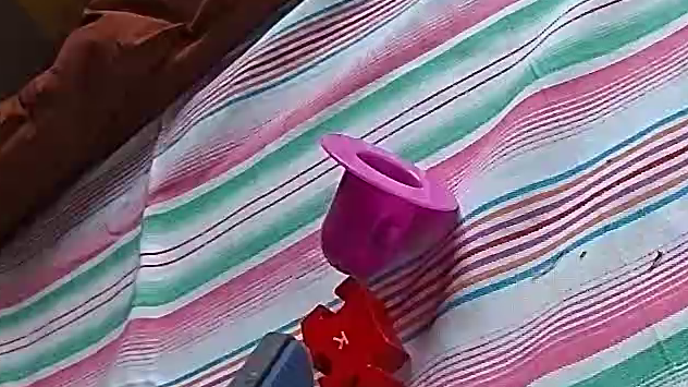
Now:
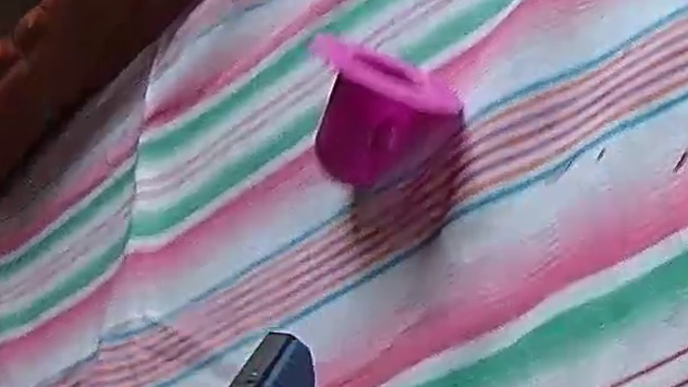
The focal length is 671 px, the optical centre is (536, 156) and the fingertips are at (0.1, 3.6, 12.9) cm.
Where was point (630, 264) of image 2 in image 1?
[607, 354]
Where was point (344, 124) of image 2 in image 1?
[349, 216]
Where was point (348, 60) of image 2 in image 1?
[352, 156]
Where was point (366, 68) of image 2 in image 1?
[368, 163]
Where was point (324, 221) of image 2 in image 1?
[325, 305]
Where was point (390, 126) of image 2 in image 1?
[392, 220]
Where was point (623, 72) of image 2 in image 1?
[605, 179]
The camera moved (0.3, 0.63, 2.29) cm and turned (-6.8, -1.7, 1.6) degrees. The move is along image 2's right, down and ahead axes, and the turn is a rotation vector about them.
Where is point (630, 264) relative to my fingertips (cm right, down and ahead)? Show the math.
Same point in image 1: (607, 354)
Lens distortion: small
With the camera's turn undone = (607, 354) rotated by (6.8, 1.7, -1.6) degrees = (629, 268)
Parallax in y = 268 − 264 = 4 px, too small to triangulate
Depth by eye ≈ 18.5 cm
Right of the camera = (x − centre x) × depth ÷ focal length = (630 − 536) × 18.5 ÷ 671 = 2.6 cm
Down from the camera = (y − centre y) × depth ÷ focal length = (264 − 156) × 18.5 ÷ 671 = 3.0 cm
Offset = (right, down, depth) − fingertips = (2.6, 3.0, 18.5) − (0.1, 3.6, 12.9) = (2.5, -0.6, 5.6) cm
Would the fingertips close on that exact spot? no
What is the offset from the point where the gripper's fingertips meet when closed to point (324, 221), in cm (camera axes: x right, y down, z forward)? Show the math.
Same point in image 1: (325, 305)
Lens distortion: too large to triangulate
Depth by eye ≈ 24.3 cm
Right of the camera ≈ -8.0 cm
Down from the camera ≈ 2.5 cm
Offset = (right, down, depth) − fingertips = (-8.0, 2.5, 24.3) − (0.1, 3.6, 12.9) = (-8.1, -1.1, 11.4) cm
Would the fingertips close on that exact spot? no
